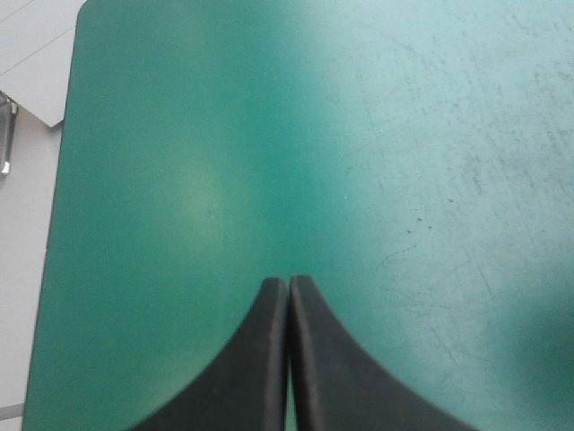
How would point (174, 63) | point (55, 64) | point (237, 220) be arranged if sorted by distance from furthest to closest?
point (55, 64)
point (174, 63)
point (237, 220)

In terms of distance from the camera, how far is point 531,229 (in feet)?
1.12

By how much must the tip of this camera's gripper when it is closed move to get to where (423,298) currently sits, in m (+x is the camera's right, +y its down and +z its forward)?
(0.106, 0.049, 0.222)

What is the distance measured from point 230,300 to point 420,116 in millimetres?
238

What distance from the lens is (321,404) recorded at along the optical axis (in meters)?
0.06

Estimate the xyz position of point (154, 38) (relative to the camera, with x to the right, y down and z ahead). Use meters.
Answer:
(-0.161, -0.194, 0.557)

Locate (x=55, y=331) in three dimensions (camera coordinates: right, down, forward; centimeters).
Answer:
(-21.4, 13.0, 42.0)

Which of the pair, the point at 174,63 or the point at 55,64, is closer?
the point at 174,63

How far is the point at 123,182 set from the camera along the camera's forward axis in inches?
18.65

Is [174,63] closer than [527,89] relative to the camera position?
No

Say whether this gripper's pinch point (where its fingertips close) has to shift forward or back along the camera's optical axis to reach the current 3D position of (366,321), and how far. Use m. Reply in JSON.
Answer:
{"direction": "forward", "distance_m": 0.227}

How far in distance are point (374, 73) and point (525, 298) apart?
9.61 inches

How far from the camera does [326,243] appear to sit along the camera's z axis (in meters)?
0.38

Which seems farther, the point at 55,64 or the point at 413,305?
the point at 55,64

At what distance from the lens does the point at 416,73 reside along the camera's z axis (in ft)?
1.41

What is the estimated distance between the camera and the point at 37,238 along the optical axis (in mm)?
1574

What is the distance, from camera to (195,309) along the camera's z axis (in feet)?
1.28

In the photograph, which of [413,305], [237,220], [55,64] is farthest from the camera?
[55,64]

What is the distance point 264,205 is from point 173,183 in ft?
0.34

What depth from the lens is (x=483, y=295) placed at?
1.087 feet

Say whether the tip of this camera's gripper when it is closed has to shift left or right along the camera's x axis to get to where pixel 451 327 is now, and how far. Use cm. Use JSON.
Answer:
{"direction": "right", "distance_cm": 12.2}

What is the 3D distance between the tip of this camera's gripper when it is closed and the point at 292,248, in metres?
0.27

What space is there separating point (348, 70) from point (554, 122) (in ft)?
0.62

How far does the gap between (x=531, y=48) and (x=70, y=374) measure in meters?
0.51

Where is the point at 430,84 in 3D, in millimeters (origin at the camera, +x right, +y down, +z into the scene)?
(137, -102, 419)

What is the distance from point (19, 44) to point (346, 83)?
1.48m

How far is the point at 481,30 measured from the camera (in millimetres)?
428
